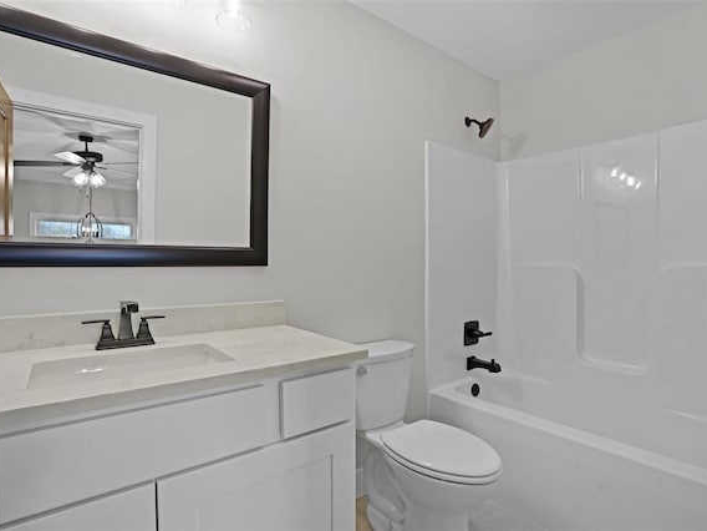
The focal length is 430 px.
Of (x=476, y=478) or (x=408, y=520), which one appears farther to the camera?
(x=408, y=520)

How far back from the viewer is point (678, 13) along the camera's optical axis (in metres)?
2.04

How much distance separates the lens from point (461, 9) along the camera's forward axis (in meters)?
2.03

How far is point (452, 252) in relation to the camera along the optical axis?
2.41 meters

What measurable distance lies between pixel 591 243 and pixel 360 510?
5.92ft

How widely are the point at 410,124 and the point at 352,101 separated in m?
0.39

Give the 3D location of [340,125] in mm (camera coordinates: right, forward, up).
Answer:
(-58, 1927, 632)

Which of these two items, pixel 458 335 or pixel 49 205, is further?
pixel 458 335

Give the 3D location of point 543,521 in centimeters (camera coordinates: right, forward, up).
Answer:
(77, 170, -103)

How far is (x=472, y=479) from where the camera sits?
1.40 metres

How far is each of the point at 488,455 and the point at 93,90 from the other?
1782 millimetres

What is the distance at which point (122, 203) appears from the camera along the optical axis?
1383 mm

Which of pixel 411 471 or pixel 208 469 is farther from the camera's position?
pixel 411 471

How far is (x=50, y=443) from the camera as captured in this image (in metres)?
0.79

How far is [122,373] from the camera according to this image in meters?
1.21

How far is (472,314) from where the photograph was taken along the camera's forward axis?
8.29ft

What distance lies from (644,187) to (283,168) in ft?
5.87

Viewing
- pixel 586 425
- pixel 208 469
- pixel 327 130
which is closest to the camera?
pixel 208 469

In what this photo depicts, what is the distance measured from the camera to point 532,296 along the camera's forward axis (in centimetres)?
257

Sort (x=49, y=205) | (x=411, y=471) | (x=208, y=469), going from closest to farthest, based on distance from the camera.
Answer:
(x=208, y=469) → (x=49, y=205) → (x=411, y=471)

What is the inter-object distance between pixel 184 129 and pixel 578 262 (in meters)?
2.09

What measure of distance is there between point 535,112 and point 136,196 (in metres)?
2.32

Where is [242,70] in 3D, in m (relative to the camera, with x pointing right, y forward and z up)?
(-0.42, 1.63, 0.74)
